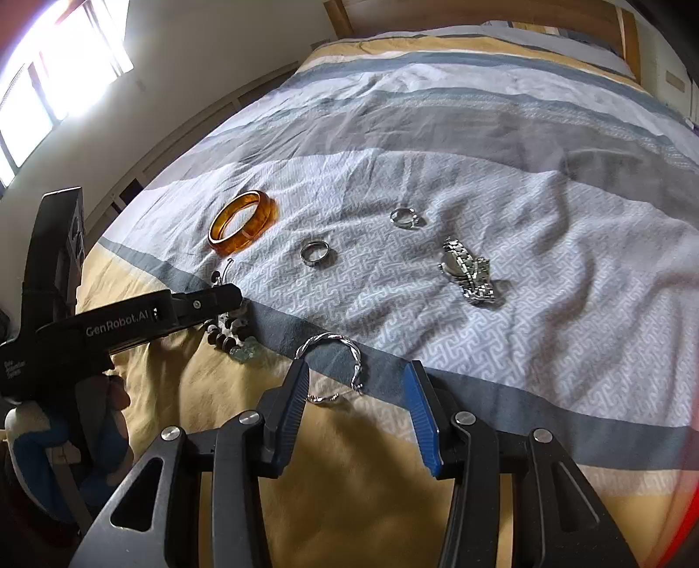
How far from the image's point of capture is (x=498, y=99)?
0.27 m

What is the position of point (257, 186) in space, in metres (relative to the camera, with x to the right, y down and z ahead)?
(-0.111, -0.126, 0.273)

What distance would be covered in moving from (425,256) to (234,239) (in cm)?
16.5

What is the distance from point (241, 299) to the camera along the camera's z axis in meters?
0.17

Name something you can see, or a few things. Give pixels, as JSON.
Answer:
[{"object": "twisted silver bangle", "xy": [333, 362]}]

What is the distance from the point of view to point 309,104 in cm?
46.4

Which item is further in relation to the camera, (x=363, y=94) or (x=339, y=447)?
(x=363, y=94)

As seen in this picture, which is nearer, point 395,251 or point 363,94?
point 395,251

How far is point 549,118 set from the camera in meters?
0.21

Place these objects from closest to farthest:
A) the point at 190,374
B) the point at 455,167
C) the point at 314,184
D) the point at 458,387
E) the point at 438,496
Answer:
the point at 438,496 < the point at 458,387 < the point at 190,374 < the point at 455,167 < the point at 314,184

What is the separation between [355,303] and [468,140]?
20.5cm

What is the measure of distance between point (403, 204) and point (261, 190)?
0.17 m

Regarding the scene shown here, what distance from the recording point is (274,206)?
0.24m

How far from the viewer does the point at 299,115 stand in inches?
16.76

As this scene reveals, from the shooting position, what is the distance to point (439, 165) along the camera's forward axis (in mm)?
201

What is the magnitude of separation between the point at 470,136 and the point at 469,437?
0.27m

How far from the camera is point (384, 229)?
7.06 inches

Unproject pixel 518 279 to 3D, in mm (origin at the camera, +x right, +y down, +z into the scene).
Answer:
(92, -10, 133)
